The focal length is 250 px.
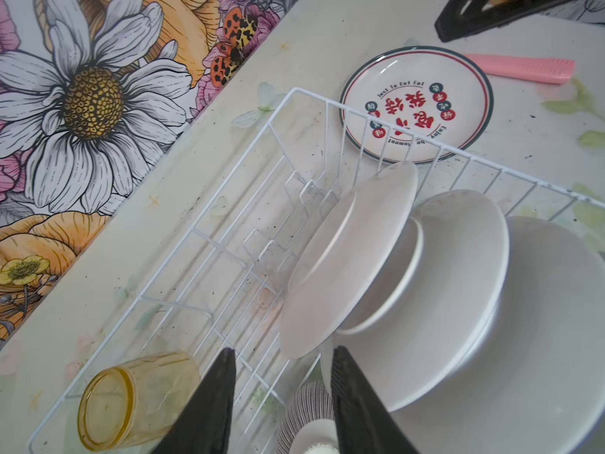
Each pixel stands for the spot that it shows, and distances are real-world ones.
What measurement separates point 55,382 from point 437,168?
2.060ft

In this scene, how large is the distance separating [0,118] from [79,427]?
0.352m

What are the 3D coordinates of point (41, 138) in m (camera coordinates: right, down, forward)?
(-0.369, -0.117, 0.330)

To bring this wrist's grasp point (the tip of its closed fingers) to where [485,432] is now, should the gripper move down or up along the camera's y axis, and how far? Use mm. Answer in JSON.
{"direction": "down", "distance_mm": 52}

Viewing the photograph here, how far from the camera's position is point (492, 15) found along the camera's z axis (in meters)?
0.161

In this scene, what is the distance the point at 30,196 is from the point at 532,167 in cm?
69.5

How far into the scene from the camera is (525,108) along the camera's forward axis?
361 mm

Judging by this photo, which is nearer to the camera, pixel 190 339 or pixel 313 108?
pixel 190 339

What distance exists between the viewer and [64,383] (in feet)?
1.192

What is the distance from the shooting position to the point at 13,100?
0.289 meters

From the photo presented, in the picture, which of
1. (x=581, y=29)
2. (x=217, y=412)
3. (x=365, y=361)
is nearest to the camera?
(x=217, y=412)

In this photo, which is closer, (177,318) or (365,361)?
(365,361)

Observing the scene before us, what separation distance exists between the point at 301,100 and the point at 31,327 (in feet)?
1.926

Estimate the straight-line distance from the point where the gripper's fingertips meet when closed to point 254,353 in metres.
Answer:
0.260

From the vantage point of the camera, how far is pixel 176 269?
38.6 cm

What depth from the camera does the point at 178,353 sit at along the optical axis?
0.317 meters

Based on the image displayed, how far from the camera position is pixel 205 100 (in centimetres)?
50.7

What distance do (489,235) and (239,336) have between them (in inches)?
11.53

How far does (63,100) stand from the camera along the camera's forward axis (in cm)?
32.8

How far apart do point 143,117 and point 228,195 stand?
207 mm

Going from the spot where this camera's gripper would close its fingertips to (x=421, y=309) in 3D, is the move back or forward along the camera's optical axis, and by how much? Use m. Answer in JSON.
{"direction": "forward", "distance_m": 0.071}

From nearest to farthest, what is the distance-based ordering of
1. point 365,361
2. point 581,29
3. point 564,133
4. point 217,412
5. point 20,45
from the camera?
point 217,412, point 365,361, point 20,45, point 564,133, point 581,29

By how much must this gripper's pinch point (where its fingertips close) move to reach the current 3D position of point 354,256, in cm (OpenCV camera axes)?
(4.3, -2.9, 8.4)

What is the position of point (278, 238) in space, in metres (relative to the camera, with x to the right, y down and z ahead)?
(-0.036, 0.015, 0.370)

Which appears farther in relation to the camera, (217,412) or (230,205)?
(230,205)

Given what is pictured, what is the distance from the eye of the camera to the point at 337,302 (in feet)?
0.555

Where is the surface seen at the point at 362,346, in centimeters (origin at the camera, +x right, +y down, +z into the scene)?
(4.1, 7.9, 18.7)
